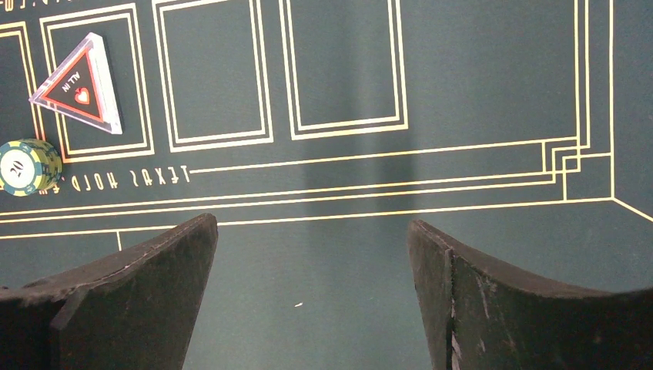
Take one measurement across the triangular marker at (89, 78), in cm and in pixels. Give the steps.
Actual size ≈ 5.8 cm
Endpoints: (74, 118), (103, 44)
Size in the image = √((103 − 74)² + (118 − 44)²) = 79 px
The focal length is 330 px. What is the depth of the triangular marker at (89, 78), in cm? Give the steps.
Distance from the camera = focal length × actual size ÷ size in the image = 330 × 5.8 ÷ 79 = 24.2 cm
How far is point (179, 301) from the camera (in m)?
0.112
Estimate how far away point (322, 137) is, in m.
0.225
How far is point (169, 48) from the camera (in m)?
0.234
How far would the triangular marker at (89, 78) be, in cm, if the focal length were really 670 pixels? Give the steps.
Distance from the camera = focal length × actual size ÷ size in the image = 670 × 5.8 ÷ 79 = 49.2 cm
